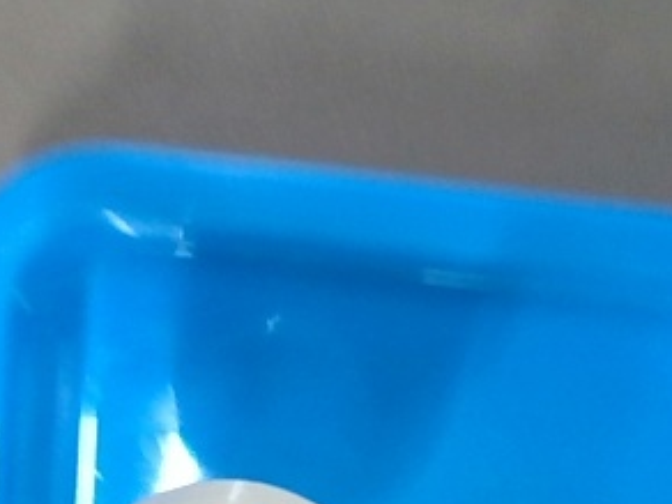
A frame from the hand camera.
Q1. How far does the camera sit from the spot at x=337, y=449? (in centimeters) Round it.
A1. 21 centimeters

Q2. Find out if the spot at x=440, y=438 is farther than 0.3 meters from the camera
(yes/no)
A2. no

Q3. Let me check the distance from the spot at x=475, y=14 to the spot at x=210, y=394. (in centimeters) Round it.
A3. 10 centimeters

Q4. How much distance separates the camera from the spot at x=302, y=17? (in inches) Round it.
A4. 8 inches

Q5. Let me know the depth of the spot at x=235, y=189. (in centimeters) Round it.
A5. 17 centimeters

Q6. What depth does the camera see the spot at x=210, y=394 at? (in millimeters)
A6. 209 millimeters

